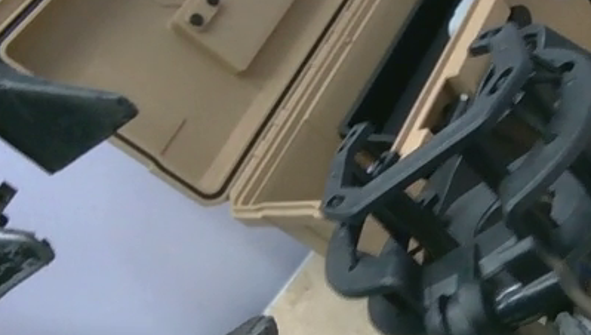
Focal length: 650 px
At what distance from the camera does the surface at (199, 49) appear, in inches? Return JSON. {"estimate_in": 26}
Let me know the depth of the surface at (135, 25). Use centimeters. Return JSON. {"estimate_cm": 65}
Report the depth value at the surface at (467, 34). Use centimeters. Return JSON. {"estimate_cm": 47}
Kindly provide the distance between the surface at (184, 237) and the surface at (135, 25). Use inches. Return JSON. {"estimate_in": 12}
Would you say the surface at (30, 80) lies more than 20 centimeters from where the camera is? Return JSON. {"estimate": true}
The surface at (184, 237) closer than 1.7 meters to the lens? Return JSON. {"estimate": true}
